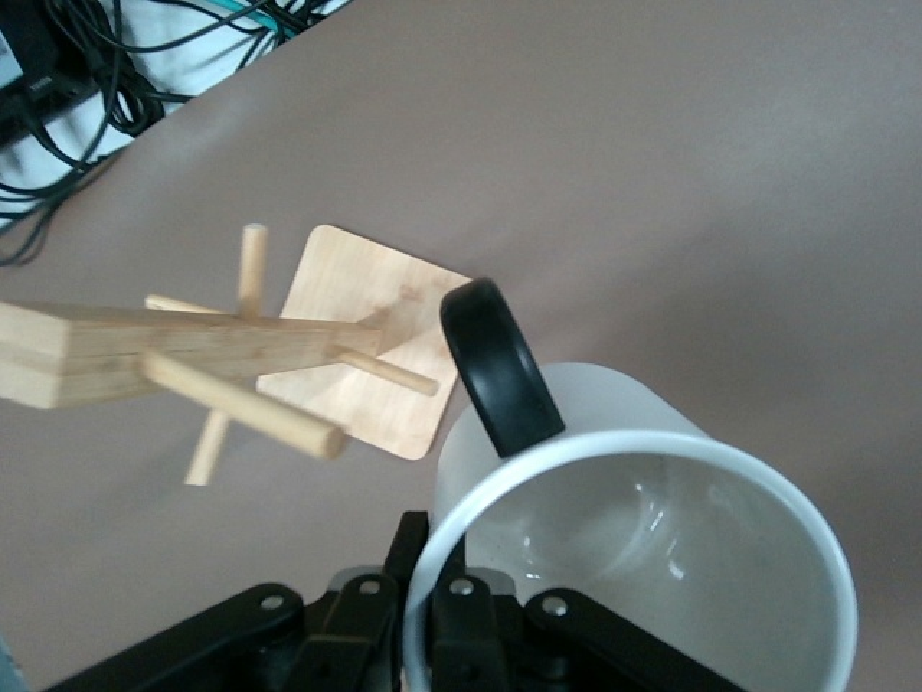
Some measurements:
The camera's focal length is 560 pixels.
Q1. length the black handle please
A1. approximately 3.7 centimeters

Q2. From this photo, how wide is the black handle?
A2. approximately 1.5 centimeters

